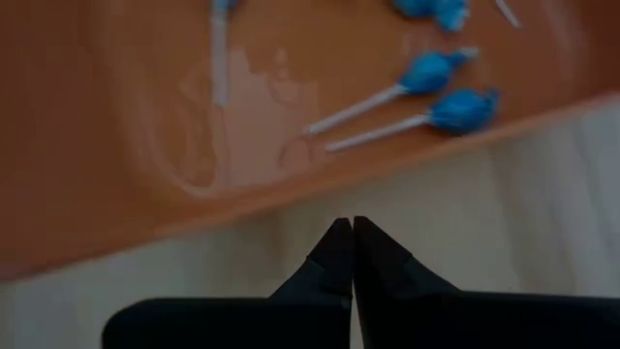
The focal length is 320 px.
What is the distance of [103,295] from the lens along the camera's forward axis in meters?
0.141

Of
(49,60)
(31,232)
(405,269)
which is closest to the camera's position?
(405,269)

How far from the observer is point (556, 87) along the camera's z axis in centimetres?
16.3

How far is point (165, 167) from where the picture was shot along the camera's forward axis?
15.2 centimetres

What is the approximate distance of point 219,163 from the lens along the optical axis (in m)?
0.152

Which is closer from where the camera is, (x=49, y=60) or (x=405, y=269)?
(x=405, y=269)

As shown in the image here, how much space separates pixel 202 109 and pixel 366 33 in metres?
0.095

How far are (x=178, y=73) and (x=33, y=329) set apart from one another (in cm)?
13.3

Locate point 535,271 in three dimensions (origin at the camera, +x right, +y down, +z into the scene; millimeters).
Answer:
(106, 45, 149)

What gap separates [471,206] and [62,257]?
7.27 inches

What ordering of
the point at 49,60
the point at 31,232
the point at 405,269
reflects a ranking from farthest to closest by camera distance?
the point at 49,60
the point at 31,232
the point at 405,269

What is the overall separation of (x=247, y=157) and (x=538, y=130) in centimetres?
15.1

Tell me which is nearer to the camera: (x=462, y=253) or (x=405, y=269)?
(x=405, y=269)

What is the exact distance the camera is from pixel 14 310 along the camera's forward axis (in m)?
0.138

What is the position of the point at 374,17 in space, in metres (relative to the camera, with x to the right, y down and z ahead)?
(0.033, -0.086, 0.170)

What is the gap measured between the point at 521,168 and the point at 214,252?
15.8 cm

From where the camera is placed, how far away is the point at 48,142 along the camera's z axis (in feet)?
0.471

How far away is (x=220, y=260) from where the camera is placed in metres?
0.145

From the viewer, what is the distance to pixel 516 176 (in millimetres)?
158

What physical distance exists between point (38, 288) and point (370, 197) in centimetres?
15.8

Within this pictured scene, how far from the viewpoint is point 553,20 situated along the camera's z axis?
170 millimetres

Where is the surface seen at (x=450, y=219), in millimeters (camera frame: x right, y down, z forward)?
(67, 21, 153)
